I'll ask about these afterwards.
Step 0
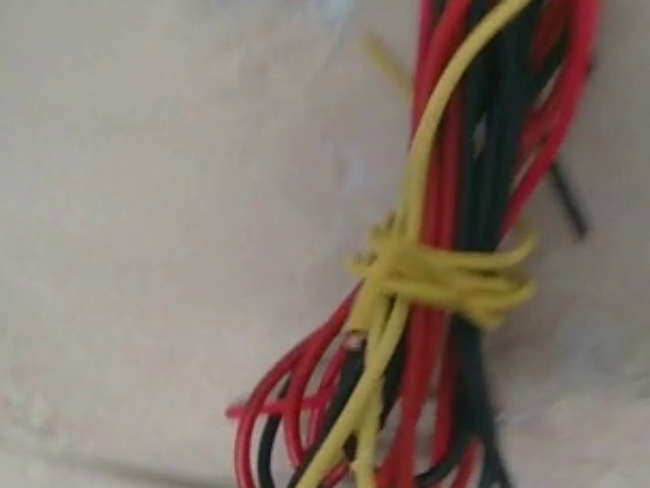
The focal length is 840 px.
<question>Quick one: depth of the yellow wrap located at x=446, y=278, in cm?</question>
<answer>about 15.6 cm</answer>
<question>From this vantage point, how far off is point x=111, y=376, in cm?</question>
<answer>about 22.0 cm</answer>
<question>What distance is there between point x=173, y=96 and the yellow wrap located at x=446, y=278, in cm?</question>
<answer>about 10.2 cm</answer>
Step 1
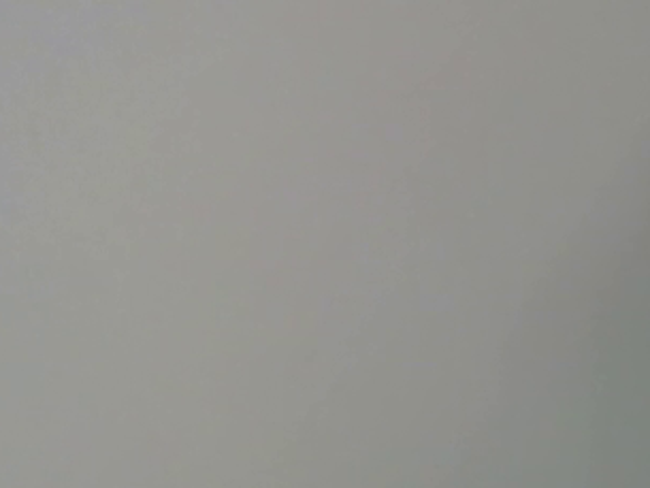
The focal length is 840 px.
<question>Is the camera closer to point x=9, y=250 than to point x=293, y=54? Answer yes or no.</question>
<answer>no</answer>
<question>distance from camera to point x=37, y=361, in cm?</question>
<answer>about 50.5 cm</answer>
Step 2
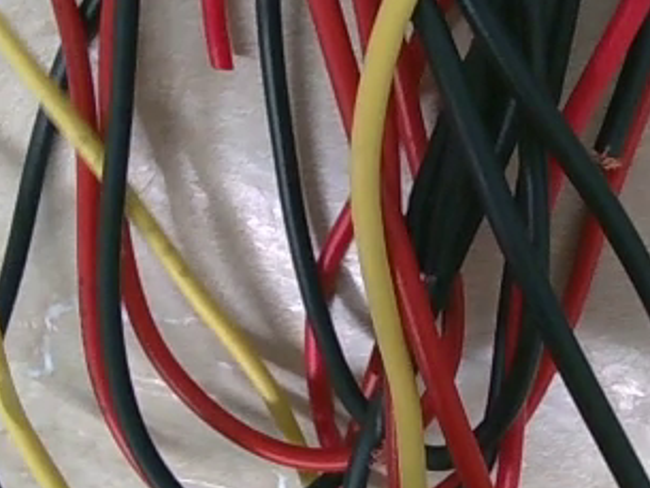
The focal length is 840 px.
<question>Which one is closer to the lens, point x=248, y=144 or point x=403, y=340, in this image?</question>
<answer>point x=403, y=340</answer>
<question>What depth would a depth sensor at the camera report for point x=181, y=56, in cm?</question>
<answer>about 12.1 cm</answer>
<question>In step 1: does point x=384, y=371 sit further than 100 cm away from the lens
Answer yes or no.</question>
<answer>no</answer>
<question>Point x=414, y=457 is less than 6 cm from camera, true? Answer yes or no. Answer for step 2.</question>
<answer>no</answer>
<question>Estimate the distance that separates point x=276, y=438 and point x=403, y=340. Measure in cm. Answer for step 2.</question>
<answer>about 4.8 cm</answer>
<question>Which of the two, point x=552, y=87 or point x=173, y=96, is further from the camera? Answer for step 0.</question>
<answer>point x=173, y=96</answer>
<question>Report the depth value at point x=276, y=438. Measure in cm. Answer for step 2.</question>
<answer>about 12.7 cm</answer>
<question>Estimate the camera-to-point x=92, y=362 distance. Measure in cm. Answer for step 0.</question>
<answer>about 22.3 cm</answer>
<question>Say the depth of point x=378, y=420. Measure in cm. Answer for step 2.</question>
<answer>about 11.1 cm</answer>
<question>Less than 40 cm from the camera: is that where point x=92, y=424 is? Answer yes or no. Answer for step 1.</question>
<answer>no</answer>
